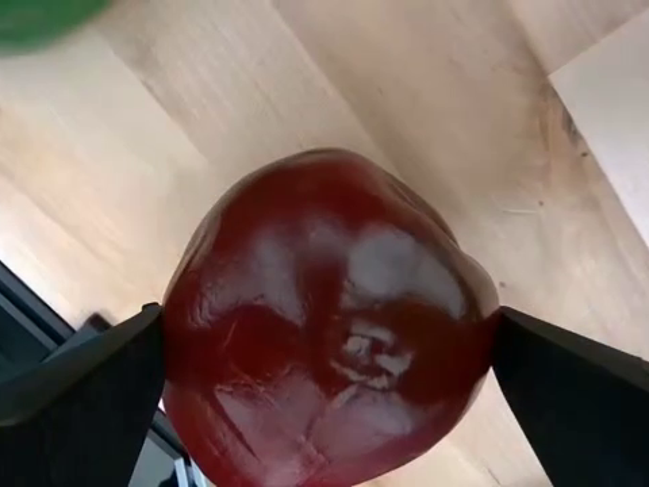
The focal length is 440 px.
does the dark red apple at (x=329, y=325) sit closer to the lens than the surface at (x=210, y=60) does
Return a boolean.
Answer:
true
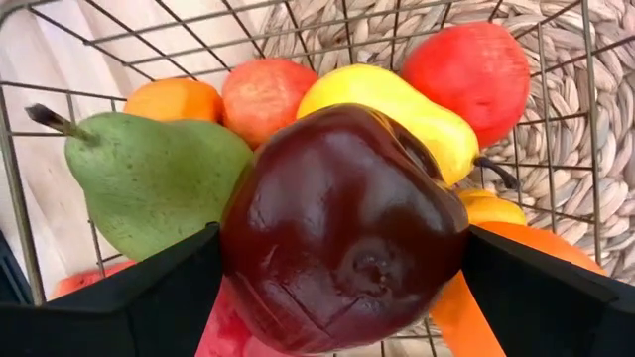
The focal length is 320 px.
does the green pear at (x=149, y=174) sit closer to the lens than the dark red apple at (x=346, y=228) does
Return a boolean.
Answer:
false
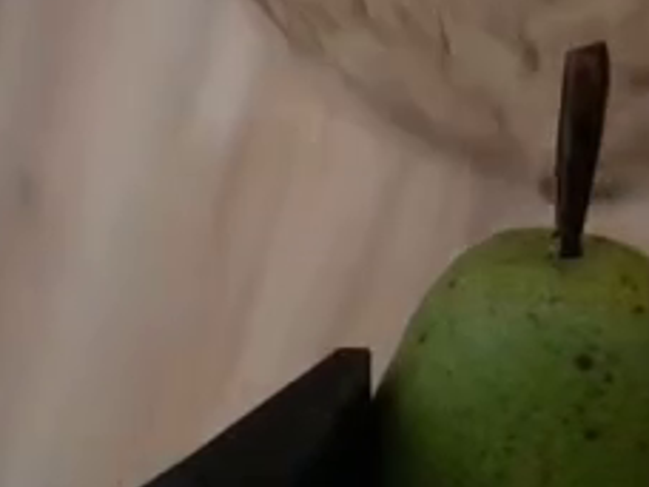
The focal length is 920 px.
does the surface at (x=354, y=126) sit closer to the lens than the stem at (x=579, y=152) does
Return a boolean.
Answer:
false
